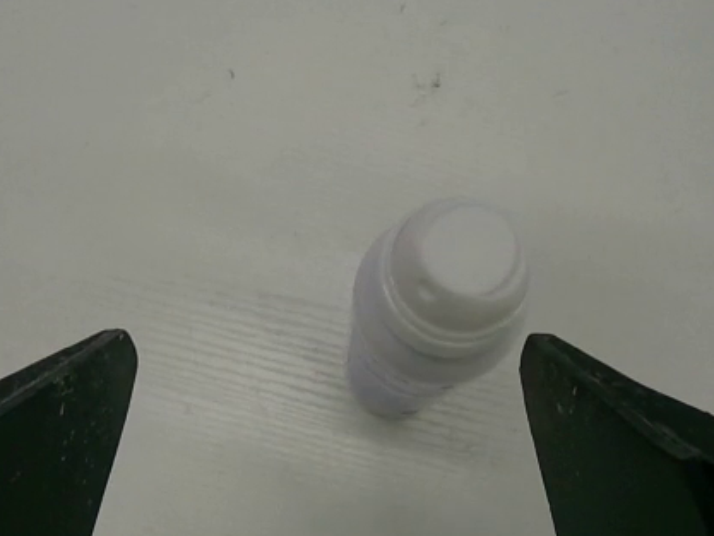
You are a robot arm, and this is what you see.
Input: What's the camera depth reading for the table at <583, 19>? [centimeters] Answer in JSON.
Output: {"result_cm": 33.0}
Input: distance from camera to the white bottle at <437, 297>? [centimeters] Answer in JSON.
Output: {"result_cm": 12.9}
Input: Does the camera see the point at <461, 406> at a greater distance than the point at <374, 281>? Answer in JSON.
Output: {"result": true}
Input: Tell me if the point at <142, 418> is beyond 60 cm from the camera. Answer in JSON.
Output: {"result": false}
